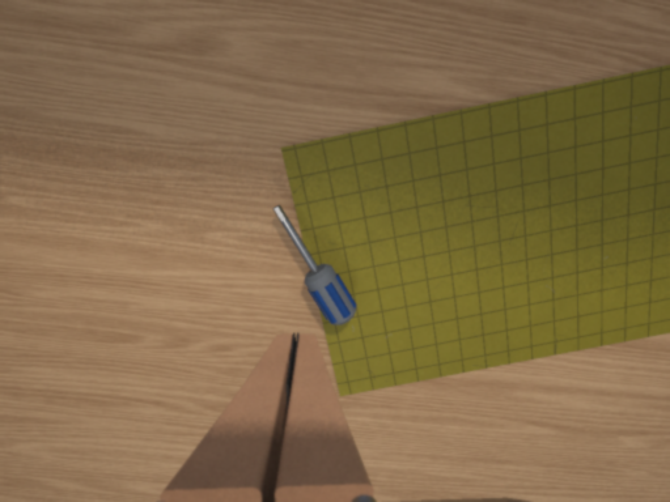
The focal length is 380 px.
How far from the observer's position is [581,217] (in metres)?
0.274

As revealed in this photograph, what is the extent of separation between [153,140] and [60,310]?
14.8 centimetres

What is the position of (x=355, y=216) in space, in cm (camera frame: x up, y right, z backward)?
(2.4, 1.4, -26.8)

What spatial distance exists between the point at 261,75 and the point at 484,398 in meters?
0.300

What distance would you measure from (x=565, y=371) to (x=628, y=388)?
0.060 metres

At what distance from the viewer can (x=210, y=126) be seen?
250 mm

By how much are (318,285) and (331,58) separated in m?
0.146

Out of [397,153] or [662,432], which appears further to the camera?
[662,432]

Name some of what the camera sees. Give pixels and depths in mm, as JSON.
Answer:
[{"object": "screwdriver", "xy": [322, 280], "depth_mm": 257}]

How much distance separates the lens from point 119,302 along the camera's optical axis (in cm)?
28.4

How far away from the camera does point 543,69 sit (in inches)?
9.68

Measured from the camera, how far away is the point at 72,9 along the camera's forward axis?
0.228 metres

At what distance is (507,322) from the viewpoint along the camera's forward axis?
297 millimetres

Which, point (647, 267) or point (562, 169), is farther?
point (647, 267)

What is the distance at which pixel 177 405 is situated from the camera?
312 mm

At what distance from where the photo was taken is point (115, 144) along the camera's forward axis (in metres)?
0.251

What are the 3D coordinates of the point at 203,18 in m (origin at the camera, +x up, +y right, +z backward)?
(0.140, -0.080, -0.231)

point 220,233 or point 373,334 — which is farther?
point 373,334
